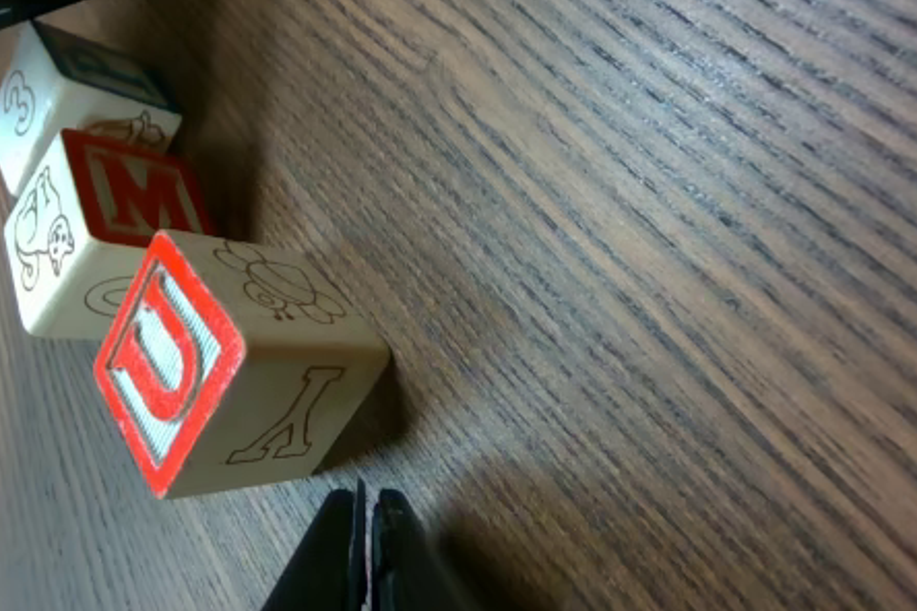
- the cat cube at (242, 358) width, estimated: 4.0 centimetres
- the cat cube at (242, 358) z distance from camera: 8.7 centimetres
